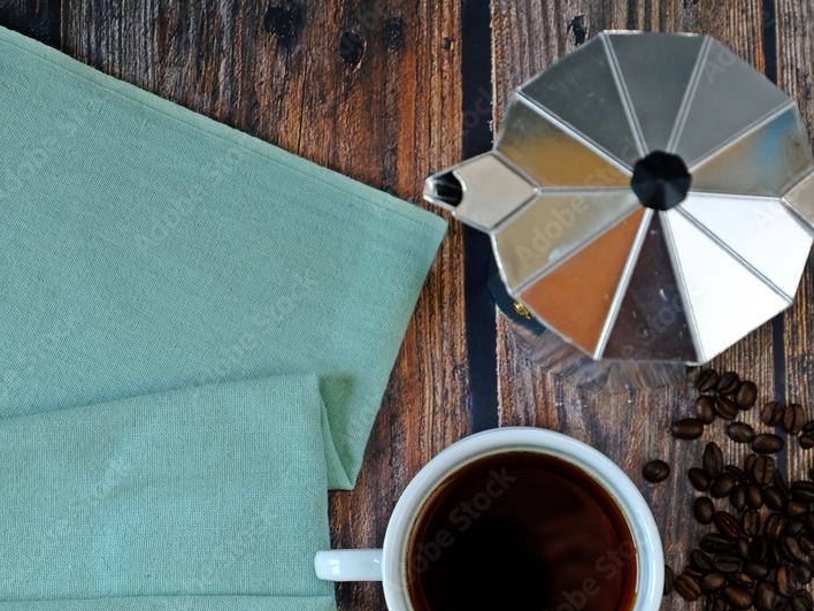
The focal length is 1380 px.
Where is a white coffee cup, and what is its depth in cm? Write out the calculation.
Pixel: (399, 548)
Edge pixels: (316, 555), (661, 582)
Size in pixels = sqrt((661 - 316)**2 + (582 - 555)**2) = 346 px
Actual size ~ 11.0 cm
Distance from the camera = focal length * actual size / size in pixels = 1380 * 11.0 / 346 = 43.9 cm
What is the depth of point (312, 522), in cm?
47.4
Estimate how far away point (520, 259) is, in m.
0.407
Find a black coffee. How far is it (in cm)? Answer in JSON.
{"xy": [522, 567], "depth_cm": 46.5}
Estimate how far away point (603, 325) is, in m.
0.412
